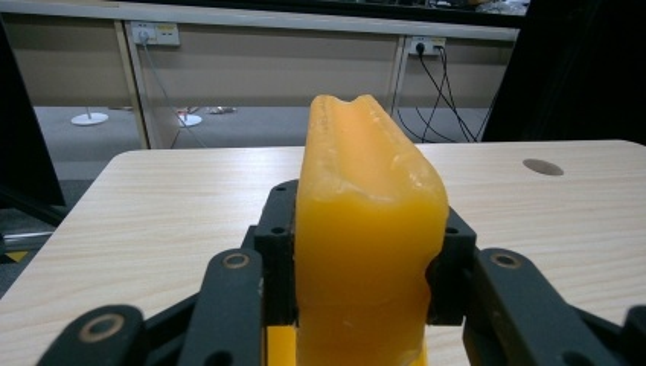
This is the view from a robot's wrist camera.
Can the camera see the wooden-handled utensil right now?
No.
